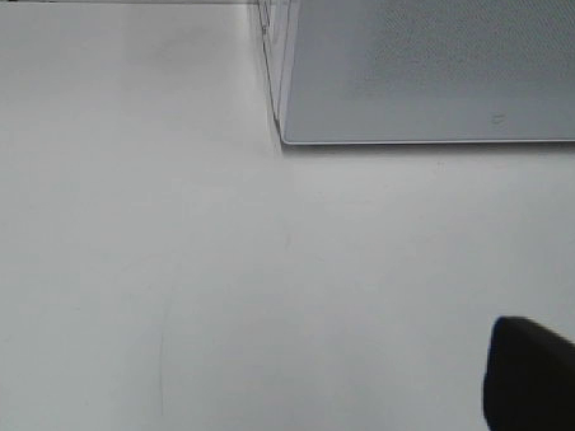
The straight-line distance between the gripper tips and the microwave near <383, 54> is 41.4 centimeters.
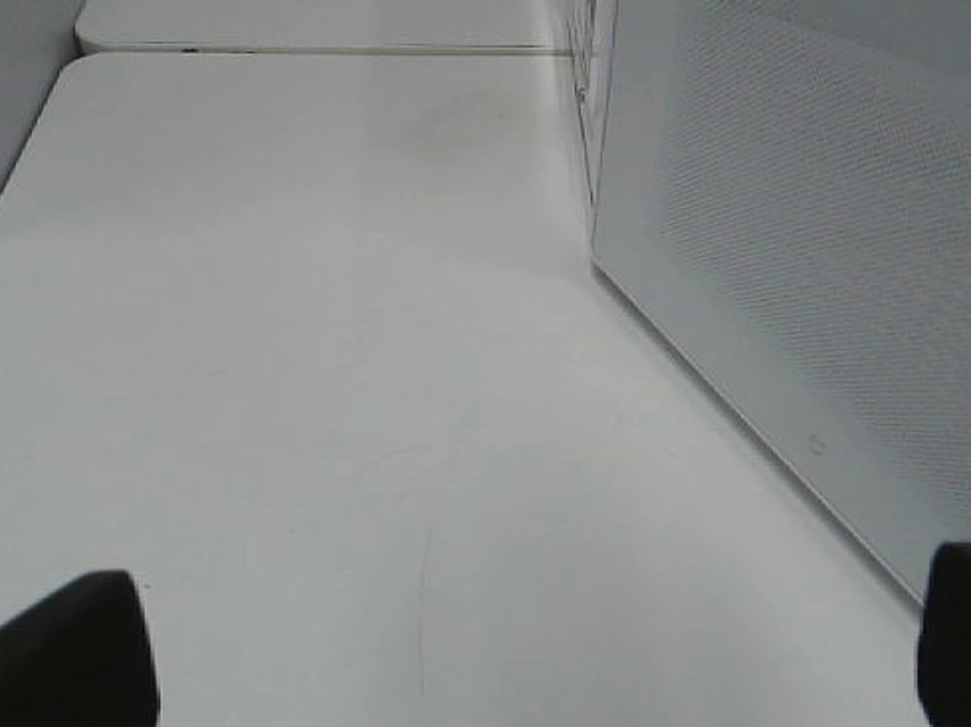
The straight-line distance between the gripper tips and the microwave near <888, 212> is 28.2 centimeters.
